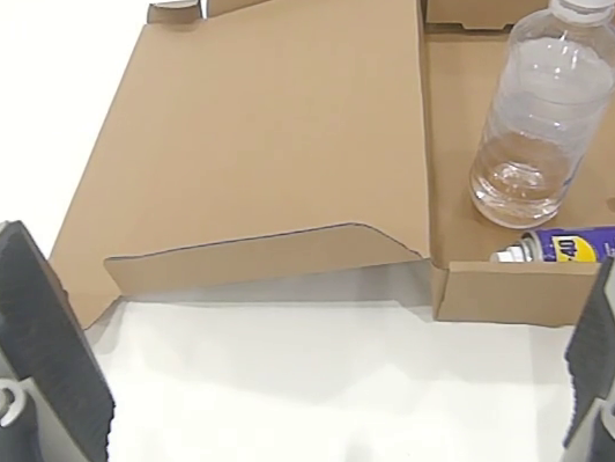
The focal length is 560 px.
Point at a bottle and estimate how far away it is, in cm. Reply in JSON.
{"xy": [563, 67], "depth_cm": 28.3}
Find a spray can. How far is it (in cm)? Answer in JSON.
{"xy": [547, 242], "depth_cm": 33.4}
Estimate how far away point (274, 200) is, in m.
0.370
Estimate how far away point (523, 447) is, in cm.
31.1
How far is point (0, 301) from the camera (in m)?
0.094
